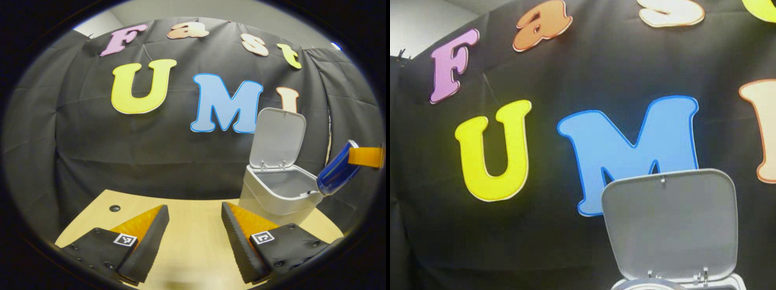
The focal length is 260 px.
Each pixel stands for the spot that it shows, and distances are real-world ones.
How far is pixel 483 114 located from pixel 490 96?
0.214 ft

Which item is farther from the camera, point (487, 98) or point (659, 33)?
point (487, 98)

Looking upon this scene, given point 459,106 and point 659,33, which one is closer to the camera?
point 659,33

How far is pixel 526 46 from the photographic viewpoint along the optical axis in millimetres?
722

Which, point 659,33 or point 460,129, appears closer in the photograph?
point 659,33

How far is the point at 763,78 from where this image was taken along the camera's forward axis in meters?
0.52

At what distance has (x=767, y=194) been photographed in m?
0.48

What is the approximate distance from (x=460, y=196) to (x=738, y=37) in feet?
3.26

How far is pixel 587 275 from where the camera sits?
2.027 feet

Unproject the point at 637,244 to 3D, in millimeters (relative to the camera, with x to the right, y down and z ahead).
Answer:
(77, 166, 337)

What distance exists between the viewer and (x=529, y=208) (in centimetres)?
68.0

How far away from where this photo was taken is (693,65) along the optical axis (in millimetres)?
576

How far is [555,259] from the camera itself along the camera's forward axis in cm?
65.1

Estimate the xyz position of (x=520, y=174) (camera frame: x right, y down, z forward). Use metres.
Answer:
(-0.171, 0.083, 0.670)

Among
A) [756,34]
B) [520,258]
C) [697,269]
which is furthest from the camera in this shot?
[520,258]

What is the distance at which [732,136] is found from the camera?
1.751ft

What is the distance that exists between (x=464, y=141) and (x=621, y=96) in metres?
0.50

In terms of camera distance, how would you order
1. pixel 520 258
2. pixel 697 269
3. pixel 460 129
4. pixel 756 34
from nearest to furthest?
pixel 697 269, pixel 756 34, pixel 520 258, pixel 460 129

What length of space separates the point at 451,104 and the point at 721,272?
3.154 feet

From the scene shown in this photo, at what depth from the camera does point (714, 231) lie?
295 mm

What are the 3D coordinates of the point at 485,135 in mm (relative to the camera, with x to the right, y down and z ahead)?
(-299, -47, 733)

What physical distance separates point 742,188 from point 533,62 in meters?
0.69

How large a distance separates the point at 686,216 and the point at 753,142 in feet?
1.18
